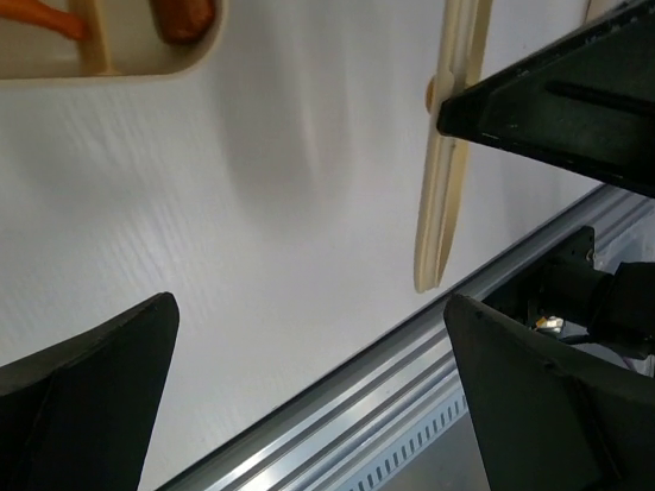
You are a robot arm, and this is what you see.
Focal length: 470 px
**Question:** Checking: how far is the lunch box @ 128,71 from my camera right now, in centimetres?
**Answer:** About 23.4cm from the camera.

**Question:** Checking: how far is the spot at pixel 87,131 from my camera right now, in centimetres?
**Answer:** About 23.3cm from the camera.

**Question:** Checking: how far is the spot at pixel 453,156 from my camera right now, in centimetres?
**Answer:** About 18.1cm from the camera.

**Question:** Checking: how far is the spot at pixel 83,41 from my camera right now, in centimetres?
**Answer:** About 21.6cm from the camera.

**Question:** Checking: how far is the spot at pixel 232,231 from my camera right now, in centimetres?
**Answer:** About 29.2cm from the camera.

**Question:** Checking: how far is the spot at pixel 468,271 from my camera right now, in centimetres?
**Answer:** About 44.7cm from the camera.

